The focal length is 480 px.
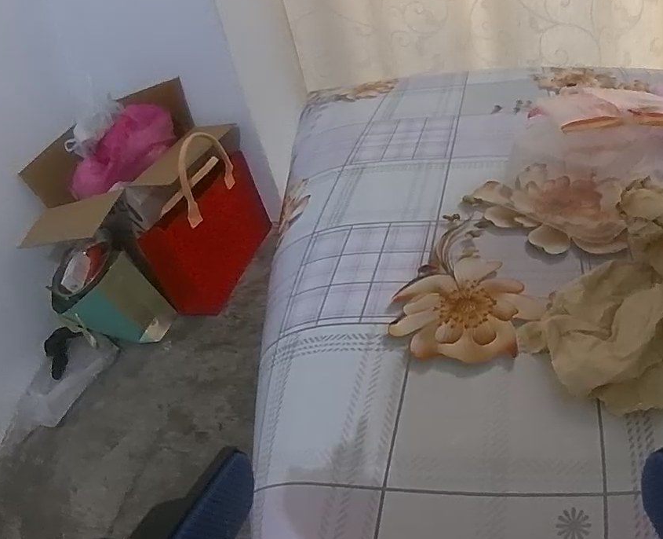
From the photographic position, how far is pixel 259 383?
10.19 inches

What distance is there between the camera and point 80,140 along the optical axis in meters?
1.07

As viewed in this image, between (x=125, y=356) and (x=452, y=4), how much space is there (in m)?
1.06

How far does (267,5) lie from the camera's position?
106.8 centimetres

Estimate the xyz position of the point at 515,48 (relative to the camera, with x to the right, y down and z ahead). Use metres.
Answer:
(0.383, -0.507, 0.943)

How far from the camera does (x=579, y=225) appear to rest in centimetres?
27.5

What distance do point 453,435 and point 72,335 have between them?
107.7cm

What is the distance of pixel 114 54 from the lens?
1.05 meters

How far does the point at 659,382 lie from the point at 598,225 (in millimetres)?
136

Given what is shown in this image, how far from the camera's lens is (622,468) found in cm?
15.7

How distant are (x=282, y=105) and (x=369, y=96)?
0.68 metres

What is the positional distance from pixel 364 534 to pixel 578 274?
180 millimetres

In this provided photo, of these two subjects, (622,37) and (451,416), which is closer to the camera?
(451,416)

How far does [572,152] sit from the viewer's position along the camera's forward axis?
334 mm

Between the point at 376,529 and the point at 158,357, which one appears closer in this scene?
the point at 376,529

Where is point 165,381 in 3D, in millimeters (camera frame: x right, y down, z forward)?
(-339, 211, 909)

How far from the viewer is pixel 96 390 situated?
96.6 cm

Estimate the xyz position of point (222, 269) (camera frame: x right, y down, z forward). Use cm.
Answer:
(-23.5, -0.4, 102.0)

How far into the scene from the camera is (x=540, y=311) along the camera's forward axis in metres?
0.23

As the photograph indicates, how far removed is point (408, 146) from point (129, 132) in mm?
864

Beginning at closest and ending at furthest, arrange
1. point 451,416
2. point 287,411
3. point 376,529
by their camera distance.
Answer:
point 376,529 → point 451,416 → point 287,411

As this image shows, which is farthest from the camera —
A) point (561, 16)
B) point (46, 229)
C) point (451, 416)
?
point (46, 229)

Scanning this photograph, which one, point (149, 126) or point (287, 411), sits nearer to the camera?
point (287, 411)
